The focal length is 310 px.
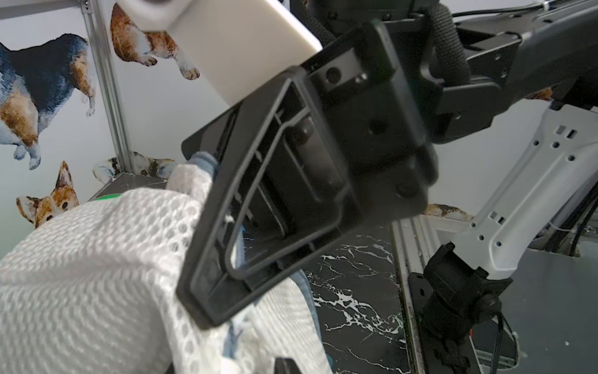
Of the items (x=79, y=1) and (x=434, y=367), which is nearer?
(x=434, y=367)

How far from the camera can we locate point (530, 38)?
0.813ft

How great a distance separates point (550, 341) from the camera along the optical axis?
0.571 metres

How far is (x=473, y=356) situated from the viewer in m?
0.511

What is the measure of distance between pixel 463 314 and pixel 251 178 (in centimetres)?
48.9

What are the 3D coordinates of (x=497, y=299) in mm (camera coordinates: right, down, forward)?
(265, 148, 483)

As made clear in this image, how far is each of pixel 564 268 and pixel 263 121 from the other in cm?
82.3

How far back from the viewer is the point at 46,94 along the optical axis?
0.544 meters

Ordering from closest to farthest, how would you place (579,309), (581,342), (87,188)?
(581,342) < (579,309) < (87,188)

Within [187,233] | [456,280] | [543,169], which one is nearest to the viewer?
[187,233]

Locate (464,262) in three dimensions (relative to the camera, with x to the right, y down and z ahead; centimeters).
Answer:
(22.3, 10.0, 48.2)

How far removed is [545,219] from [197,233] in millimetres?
473

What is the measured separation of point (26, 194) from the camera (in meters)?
0.518

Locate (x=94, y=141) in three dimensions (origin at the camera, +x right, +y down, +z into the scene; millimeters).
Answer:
(-520, -110, 694)

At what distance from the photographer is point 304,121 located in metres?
0.128

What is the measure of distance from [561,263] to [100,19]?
1.092 metres

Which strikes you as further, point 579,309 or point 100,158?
point 100,158

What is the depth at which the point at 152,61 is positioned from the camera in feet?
2.250

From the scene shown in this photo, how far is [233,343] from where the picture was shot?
0.285ft

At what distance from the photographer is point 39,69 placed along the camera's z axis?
0.521m

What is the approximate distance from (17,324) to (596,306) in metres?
0.839

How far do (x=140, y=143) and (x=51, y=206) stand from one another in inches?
11.19

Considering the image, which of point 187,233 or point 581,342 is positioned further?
point 581,342
